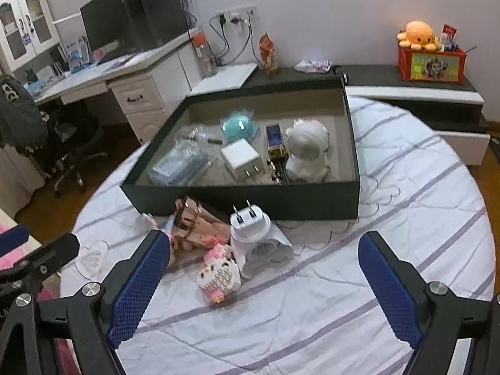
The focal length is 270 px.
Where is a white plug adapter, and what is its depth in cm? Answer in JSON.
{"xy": [253, 228], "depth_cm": 22.7}
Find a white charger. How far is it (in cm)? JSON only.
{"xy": [239, 159], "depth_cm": 33.8}
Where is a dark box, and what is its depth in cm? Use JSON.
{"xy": [241, 200], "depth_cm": 26.7}
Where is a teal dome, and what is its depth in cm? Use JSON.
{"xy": [237, 126], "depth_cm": 38.8}
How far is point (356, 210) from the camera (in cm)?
25.2
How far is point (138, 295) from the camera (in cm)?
7.8
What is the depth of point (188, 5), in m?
1.329
